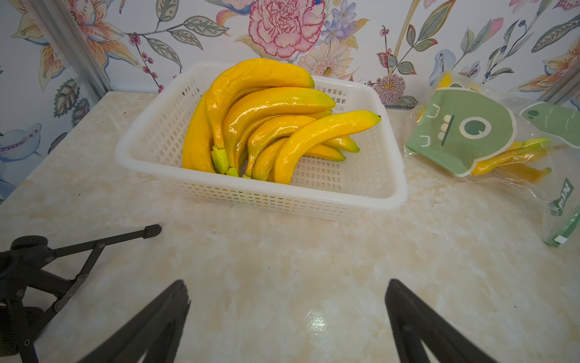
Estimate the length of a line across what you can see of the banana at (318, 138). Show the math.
Real span: about 15.1 cm
Endpoints: (274, 169), (361, 110)
Span in the image = sqrt((361 - 274)^2 + (169 - 110)^2) = 105 px
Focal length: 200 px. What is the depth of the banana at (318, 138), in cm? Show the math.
Depth = focal length * real span / span in the image = 200 * 15.1 / 105 = 28.8 cm
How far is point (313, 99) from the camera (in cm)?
31.4
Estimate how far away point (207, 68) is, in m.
0.382
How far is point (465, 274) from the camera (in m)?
0.287
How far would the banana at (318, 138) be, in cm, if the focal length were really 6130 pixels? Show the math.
Depth = focal length * real span / span in the image = 6130 * 15.1 / 105 = 881.6 cm
